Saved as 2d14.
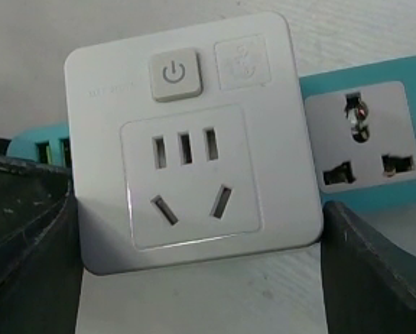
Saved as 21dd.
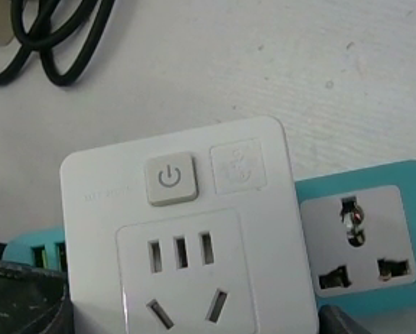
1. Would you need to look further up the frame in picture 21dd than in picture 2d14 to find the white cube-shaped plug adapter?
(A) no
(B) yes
A
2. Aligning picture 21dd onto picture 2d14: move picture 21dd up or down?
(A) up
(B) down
A
